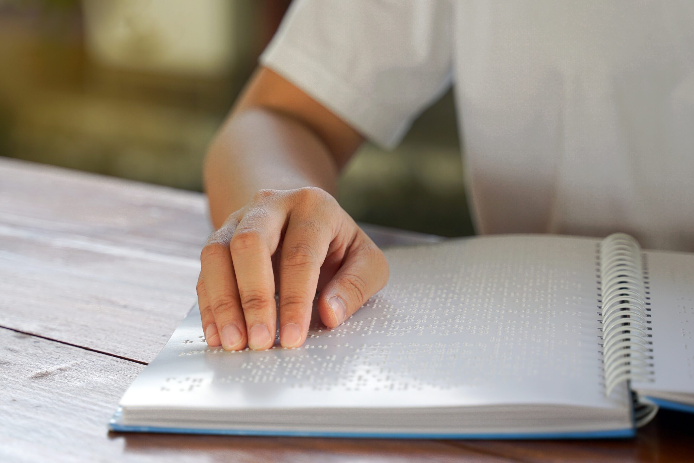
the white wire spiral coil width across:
23 millimeters
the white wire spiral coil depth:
504 millimeters
